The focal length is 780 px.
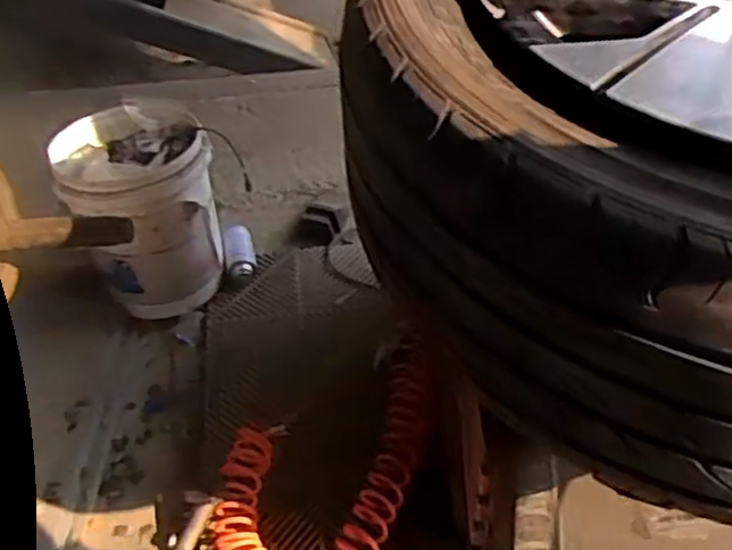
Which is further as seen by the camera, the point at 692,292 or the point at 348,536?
the point at 348,536

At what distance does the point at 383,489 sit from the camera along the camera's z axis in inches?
49.33

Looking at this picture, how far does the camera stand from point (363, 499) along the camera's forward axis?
1.234 m

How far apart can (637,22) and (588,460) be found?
11.85 inches

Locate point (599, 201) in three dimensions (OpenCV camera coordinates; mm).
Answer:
(125, -39, 419)

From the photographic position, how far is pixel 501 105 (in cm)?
48.2

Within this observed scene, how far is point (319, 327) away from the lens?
1572mm

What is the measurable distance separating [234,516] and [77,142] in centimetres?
83.3

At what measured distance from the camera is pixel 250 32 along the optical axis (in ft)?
8.397

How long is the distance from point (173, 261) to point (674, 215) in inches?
49.96

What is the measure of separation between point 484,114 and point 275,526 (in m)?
0.944

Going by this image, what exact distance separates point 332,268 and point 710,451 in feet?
4.047

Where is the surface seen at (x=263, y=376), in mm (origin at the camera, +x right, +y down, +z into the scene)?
(-200, 198, 1519)

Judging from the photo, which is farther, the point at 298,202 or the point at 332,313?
the point at 298,202

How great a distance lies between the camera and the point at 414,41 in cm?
52.6

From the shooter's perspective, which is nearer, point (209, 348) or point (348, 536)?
point (348, 536)

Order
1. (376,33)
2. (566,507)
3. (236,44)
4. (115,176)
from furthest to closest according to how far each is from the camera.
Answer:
(236,44) > (115,176) > (566,507) > (376,33)

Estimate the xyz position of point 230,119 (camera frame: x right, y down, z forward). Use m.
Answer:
(-0.372, -0.424, 2.132)

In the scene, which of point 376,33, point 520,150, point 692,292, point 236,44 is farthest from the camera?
point 236,44

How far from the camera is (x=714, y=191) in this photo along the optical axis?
42.7cm

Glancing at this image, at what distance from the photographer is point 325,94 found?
218.3cm

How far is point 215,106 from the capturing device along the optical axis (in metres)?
2.188

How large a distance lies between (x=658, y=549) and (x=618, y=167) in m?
0.602
